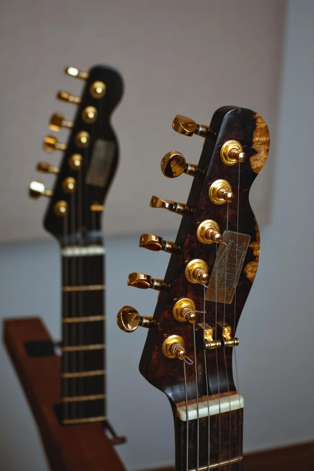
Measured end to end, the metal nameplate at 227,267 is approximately 44 mm.
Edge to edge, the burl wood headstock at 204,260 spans 70 mm.
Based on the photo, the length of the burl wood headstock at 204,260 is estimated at 181 mm.
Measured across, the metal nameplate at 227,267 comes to 16 mm.
